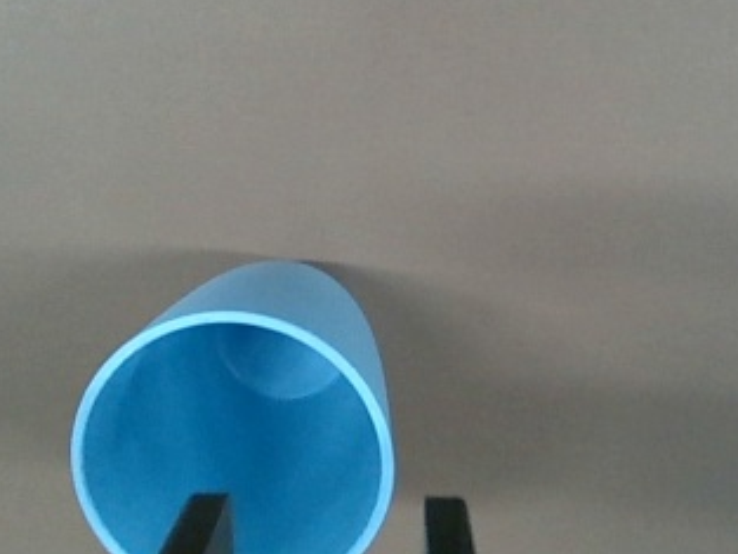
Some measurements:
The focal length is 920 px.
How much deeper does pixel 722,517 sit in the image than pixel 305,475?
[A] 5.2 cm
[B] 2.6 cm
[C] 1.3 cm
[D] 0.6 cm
[A] 5.2 cm
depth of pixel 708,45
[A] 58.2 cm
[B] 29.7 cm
[B] 29.7 cm
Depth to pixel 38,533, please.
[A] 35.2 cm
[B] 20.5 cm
[A] 35.2 cm
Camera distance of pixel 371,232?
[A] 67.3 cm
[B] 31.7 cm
[B] 31.7 cm
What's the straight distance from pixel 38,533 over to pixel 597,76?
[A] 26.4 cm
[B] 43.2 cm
[A] 26.4 cm
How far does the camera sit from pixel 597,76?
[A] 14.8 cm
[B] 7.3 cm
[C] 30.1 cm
[C] 30.1 cm
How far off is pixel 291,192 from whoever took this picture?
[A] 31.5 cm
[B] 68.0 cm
[A] 31.5 cm
